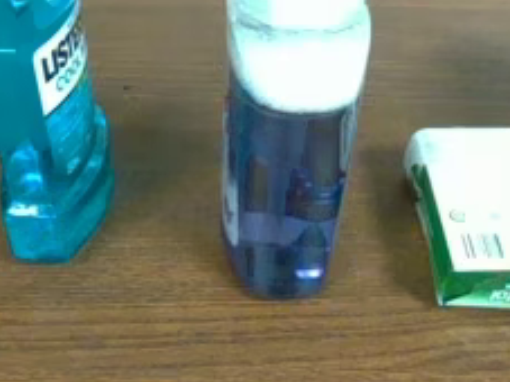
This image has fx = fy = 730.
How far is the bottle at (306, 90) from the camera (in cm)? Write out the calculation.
Actual size ~ 4.1 cm
Opposite edges: (230, 88), (360, 92)
Size in the image = sqrt((360 - 230)**2 + (92 - 88)**2) = 130 px
Depth = focal length * actual size / size in the image = 730 * 4.1 / 130 = 23.0 cm
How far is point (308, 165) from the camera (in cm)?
24.1
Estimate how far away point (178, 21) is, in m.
0.44
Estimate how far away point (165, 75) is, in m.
0.40
